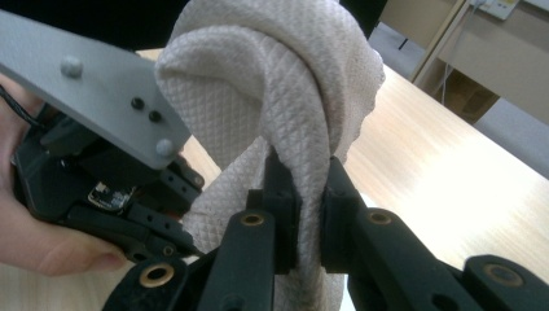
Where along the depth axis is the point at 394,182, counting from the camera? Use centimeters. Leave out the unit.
31.5

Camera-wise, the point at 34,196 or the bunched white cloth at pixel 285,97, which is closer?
bunched white cloth at pixel 285,97

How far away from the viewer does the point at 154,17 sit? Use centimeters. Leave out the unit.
115.7

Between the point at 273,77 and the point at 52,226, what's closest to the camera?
point at 273,77

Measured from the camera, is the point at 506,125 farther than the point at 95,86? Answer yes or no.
yes

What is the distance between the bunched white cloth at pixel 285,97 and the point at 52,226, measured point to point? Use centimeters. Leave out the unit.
11.1

